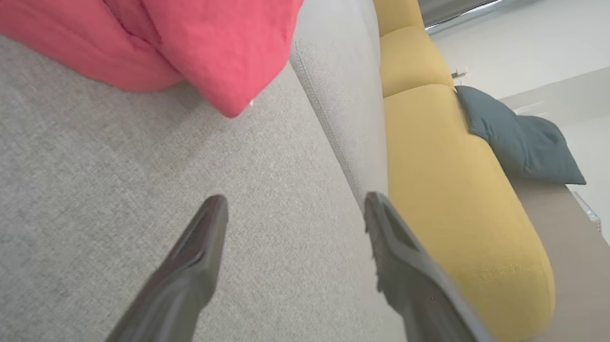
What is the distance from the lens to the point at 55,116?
5.14 inches

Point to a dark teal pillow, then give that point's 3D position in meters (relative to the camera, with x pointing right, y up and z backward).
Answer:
(519,142), at (0.758, 0.102, -1.226)

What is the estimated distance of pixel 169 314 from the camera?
67 mm

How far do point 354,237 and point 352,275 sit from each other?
0.058m

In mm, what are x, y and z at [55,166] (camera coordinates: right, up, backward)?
(-95, 2, -126)

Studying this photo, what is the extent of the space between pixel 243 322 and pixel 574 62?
2313 millimetres

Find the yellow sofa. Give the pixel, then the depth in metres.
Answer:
[463, 201], 0.917 metres

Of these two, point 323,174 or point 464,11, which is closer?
point 323,174

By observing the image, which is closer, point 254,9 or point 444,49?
point 254,9

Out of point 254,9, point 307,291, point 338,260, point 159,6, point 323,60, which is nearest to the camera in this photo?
point 159,6

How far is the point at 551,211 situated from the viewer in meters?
1.145

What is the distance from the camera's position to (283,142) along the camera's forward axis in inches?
11.96

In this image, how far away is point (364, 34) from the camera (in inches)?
52.91

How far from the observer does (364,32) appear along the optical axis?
136.2 cm

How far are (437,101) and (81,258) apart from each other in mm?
1538

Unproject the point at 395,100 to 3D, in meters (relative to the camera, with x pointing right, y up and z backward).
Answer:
(0.430, 0.338, -1.650)

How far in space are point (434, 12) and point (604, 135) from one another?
222.1cm

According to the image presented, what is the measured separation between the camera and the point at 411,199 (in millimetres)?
1008

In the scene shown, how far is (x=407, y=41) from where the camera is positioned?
2.286 m
